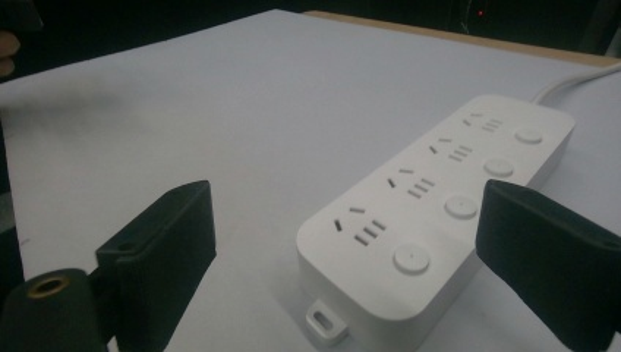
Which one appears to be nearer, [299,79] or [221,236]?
[221,236]

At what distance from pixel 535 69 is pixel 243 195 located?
1.121 feet

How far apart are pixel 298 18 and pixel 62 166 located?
50.9 centimetres

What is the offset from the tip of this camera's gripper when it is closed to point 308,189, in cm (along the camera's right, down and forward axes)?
(-1.0, 0.3, 10.9)

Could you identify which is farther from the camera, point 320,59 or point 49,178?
point 320,59

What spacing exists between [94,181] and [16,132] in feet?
0.54

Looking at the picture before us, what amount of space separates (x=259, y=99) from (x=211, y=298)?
23.4 cm

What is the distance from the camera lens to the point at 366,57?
418 millimetres

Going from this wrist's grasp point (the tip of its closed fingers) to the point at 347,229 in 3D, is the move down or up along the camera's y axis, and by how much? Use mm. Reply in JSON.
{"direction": "down", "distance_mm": 19}

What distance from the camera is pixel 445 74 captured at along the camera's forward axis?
0.35 m

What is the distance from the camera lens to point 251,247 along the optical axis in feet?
0.61

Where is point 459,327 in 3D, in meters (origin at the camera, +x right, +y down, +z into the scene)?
(0.066, 0.068, 0.140)

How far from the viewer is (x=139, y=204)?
0.22 meters

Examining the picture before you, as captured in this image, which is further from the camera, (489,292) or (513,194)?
(489,292)

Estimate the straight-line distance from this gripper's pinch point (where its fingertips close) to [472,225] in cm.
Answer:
7.6

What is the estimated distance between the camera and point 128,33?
1.925ft

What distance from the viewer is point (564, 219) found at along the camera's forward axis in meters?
0.07

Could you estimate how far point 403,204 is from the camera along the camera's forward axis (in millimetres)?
160

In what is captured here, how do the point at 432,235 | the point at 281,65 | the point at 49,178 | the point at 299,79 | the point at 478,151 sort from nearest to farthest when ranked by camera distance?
the point at 432,235, the point at 478,151, the point at 49,178, the point at 299,79, the point at 281,65

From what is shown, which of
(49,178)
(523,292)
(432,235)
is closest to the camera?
(523,292)

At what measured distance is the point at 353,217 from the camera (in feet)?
0.51

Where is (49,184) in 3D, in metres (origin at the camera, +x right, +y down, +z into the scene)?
(-0.209, 0.007, 0.253)

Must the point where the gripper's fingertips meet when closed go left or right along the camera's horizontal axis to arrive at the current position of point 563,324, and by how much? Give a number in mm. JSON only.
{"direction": "right", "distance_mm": 47}

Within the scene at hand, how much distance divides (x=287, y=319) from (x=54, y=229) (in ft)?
0.57

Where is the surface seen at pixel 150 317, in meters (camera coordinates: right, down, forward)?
(-0.031, 0.027, 0.061)

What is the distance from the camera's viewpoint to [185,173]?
24.8cm

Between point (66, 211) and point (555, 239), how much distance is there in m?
0.28
